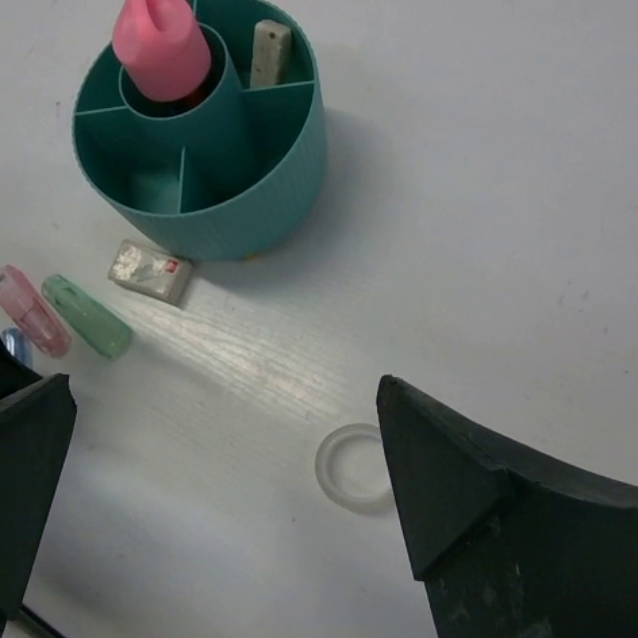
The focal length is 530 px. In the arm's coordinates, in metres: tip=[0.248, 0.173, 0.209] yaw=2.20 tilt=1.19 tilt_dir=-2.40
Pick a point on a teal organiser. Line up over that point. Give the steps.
Teal organiser: at (215, 181)
Where the gripper would land: (320, 441)
Offset right in the image ~ -0.050 m
Offset up in the image ~ 0.153 m
Image right, in the arm's axes = (cos(yaw), sin(yaw)) = (cos(2.20), sin(2.20)) = (-0.589, 0.808)
Image up, in the arm's axes = (-sin(yaw), cos(yaw)) = (-0.808, -0.589)
Move = offset right * image right + offset up * image up = -0.050 * (-0.589, 0.808) + 0.153 * (-0.808, -0.589) = (-0.094, -0.131) m
Goal = tip + move = (0.248, 0.173) + (-0.094, -0.131) = (0.154, 0.042) m
Length of the move = sqrt((-0.094)**2 + (-0.131)**2) = 0.161 m
Lined up before moving (within 0.02 m)? 0.161 >= 0.02, so no
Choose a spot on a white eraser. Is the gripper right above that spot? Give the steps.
White eraser: at (273, 37)
Where the gripper would land: (320, 441)
Offset right in the image ~ -0.004 m
Offset up in the image ~ 0.218 m
Image right, in the arm's axes = (cos(yaw), sin(yaw)) = (cos(2.20), sin(2.20)) = (-0.589, 0.808)
Image up, in the arm's axes = (-sin(yaw), cos(yaw)) = (-0.808, -0.589)
Move = offset right * image right + offset up * image up = -0.004 * (-0.589, 0.808) + 0.218 * (-0.808, -0.589) = (-0.174, -0.132) m
Goal = tip + move = (0.248, 0.173) + (-0.174, -0.132) = (0.074, 0.041) m
Length of the move = sqrt((-0.174)**2 + (-0.132)**2) = 0.218 m
Lined up (within 0.02 m)? 0.218 >= 0.02, so no
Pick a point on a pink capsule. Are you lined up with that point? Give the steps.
Pink capsule: at (11, 289)
Where the gripper would land: (320, 441)
Offset right in the image ~ -0.225 m
Offset up in the image ~ 0.113 m
Image right, in the arm's axes = (cos(yaw), sin(yaw)) = (cos(2.20), sin(2.20)) = (-0.589, 0.808)
Image up, in the arm's axes = (-sin(yaw), cos(yaw)) = (-0.808, -0.589)
Move = offset right * image right + offset up * image up = -0.225 * (-0.589, 0.808) + 0.113 * (-0.808, -0.589) = (0.041, -0.248) m
Goal = tip + move = (0.248, 0.173) + (0.041, -0.248) = (0.289, -0.075) m
Length of the move = sqrt(0.041**2 + (-0.248)**2) = 0.251 m
Lined up (within 0.02 m)? 0.251 >= 0.02, so no
